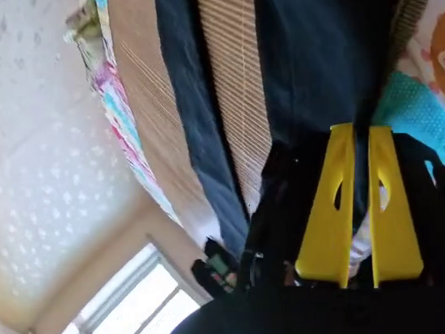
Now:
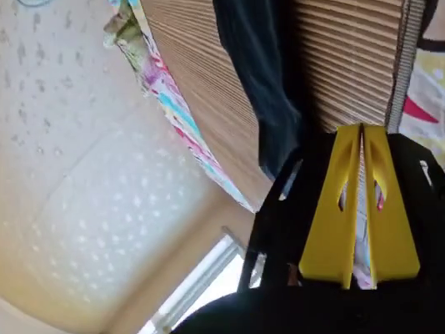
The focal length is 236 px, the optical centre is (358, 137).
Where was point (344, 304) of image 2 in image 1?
on the gripper
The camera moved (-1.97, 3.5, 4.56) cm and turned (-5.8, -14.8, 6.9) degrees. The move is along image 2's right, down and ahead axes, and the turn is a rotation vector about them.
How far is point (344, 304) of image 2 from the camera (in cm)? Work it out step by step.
Same point in image 1: it moves with the camera, so can't triangulate
Estimated depth ≈ 4.7 cm
